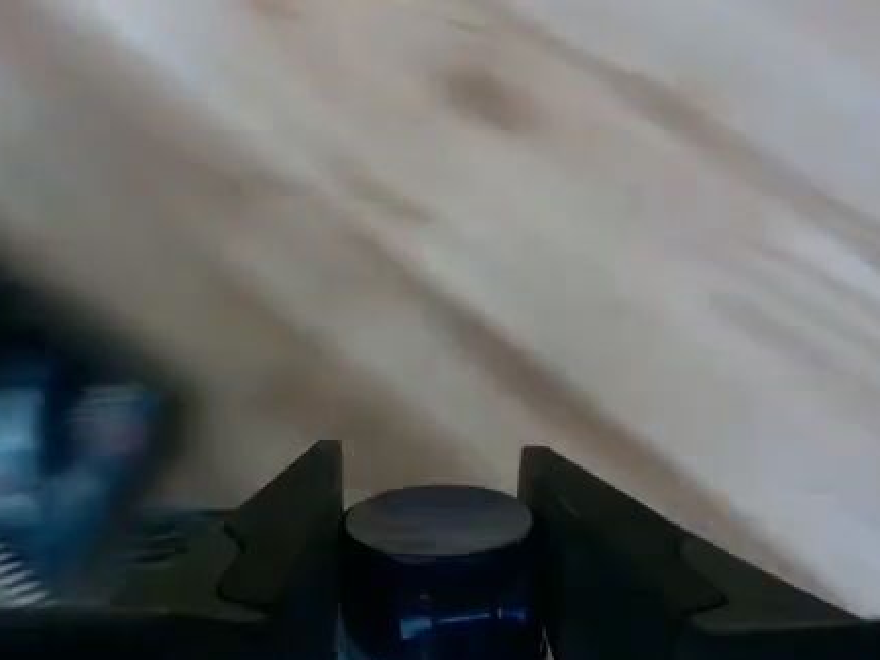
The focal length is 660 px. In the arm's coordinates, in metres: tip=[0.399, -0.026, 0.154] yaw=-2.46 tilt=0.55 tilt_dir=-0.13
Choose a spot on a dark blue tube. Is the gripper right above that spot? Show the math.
Dark blue tube: pixel (430, 610)
Spot straight below the gripper: (436, 487)
Offset right in the picture ≈ 0.008 m
Offset up in the picture ≈ -0.011 m
Picture right, in the arm's axes = (cos(yaw), sin(yaw)) = (cos(-2.46), sin(-2.46)) = (-0.777, -0.630)
Picture up, in the arm's axes = (-sin(yaw), cos(yaw)) = (0.630, -0.777)
Move = offset right * picture right + offset up * picture up = 0.008 * (-0.777, -0.630) + (-0.011) * (0.630, -0.777) = (-0.013, 0.004) m
Goal = tip + move = (0.399, -0.026) + (-0.013, 0.004) = (0.386, -0.022) m
Distance to move = sqrt((-0.013)^2 + 0.004^2) = 0.014 m
Lined up (within 0.02 m)? 0.014 < 0.02, so yes
